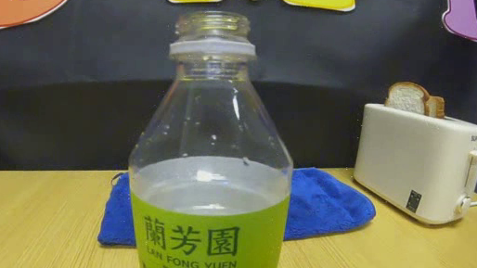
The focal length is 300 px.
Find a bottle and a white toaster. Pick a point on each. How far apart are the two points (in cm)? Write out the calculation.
Bottle: at (212, 160), depth ≈ 8.8 cm
White toaster: at (421, 151), depth ≈ 29.0 cm
Offset across the image ≈ 27.2 cm
Depth offset = 29.0 - 8.8 = 20.2 cm
Straight-line distance = sqrt(offset across the image^2 + depth offset^2) = sqrt(27.2^2 + 20.2^2) = 33.9 cm
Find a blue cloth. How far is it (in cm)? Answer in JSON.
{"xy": [331, 210], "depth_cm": 31.9}
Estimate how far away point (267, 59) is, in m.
0.41
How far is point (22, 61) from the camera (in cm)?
42.3
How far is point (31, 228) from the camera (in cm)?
30.1
